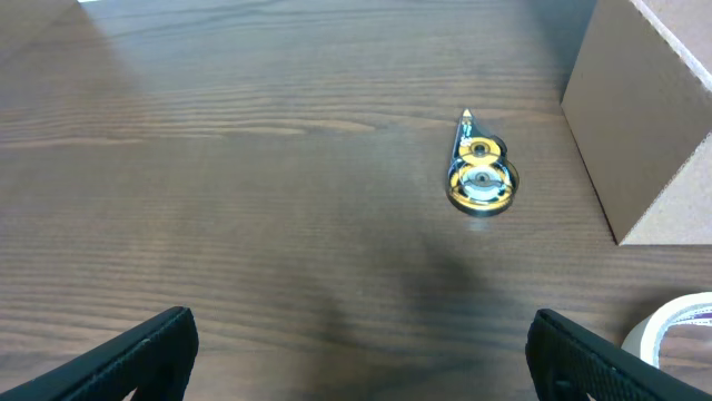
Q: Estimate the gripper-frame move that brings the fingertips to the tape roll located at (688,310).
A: Right 15.6 cm, then down 4.8 cm, then forward 5.8 cm
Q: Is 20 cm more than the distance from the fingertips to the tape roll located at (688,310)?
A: Yes
